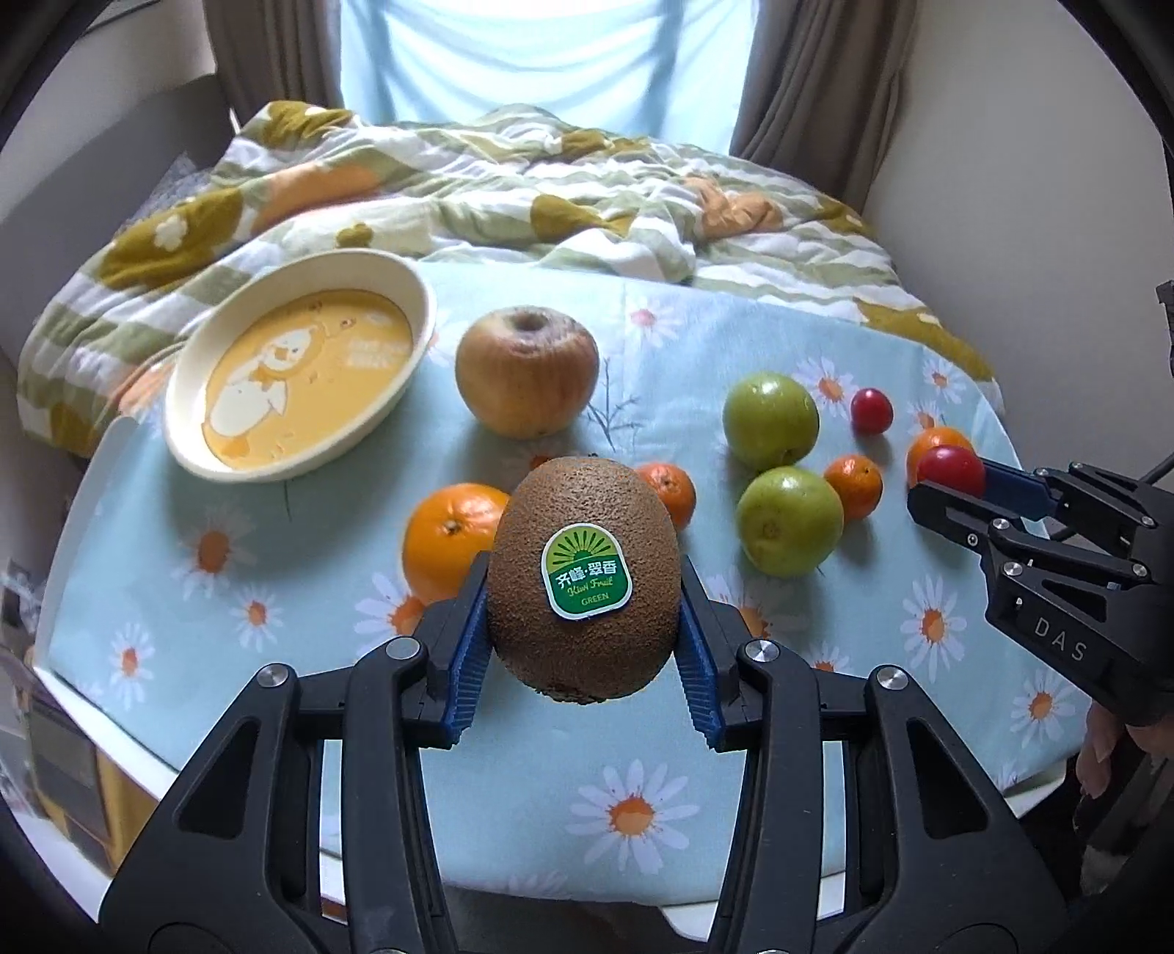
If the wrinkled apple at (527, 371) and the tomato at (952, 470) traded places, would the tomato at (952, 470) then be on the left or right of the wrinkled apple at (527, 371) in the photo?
left

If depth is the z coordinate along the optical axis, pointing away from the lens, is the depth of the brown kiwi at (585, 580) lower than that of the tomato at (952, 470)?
yes

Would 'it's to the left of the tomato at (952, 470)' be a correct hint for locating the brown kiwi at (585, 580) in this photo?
yes

